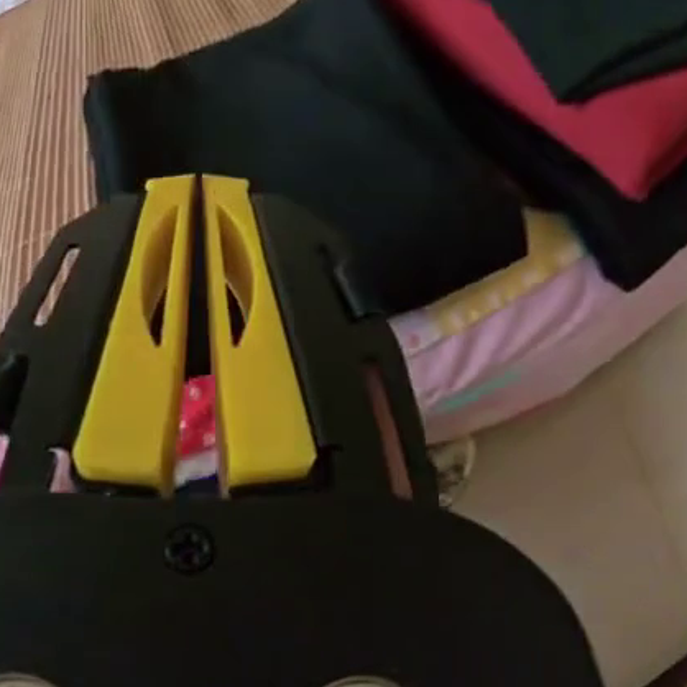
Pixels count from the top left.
**Question:** what depth is pixel (303, 59) at
Report lengths in inches.
**Answer:** The z-distance from the camera to pixel (303, 59) is 13.2 inches.

**Question:** i need the depth for pixel (434, 260)
Report lengths in inches.
**Answer:** The depth of pixel (434, 260) is 10.8 inches.

**Question:** Distance of pixel (303, 59) relative to pixel (344, 86), in inches?
**Answer:** The straight-line distance between pixel (344, 86) and pixel (303, 59) is 2.2 inches.

**Question:** What depth would a depth sensor at the camera report for pixel (482, 396), in inches?
**Answer:** The distance from the camera to pixel (482, 396) comes out to 13.4 inches.

**Question:** depth from camera for pixel (595, 245)
Report lengths in inches.
**Answer:** Pixel (595, 245) sits 12.0 inches from the camera.

**Question:** Please report the distance between the lens and pixel (543, 224). Report lengths in inches.
**Answer:** Looking through the camera, pixel (543, 224) is about 12.7 inches away.

